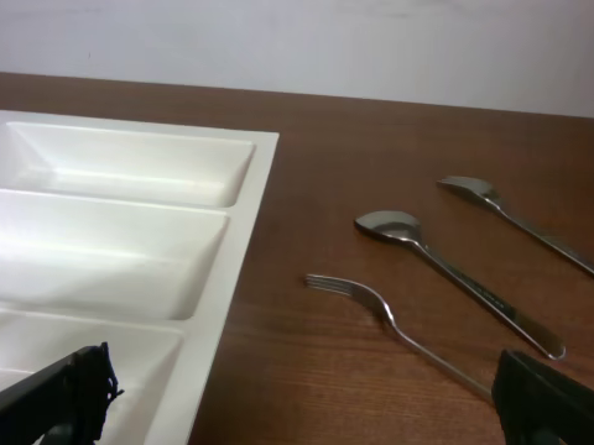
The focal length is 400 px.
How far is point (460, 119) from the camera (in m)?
0.551
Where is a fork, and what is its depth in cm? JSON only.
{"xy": [343, 286], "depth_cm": 31.1}
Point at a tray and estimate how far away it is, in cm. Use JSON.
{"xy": [82, 220], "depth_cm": 31.0}
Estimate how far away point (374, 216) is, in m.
0.372
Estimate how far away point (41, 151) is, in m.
0.390
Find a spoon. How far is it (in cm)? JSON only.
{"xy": [390, 226], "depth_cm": 35.2}
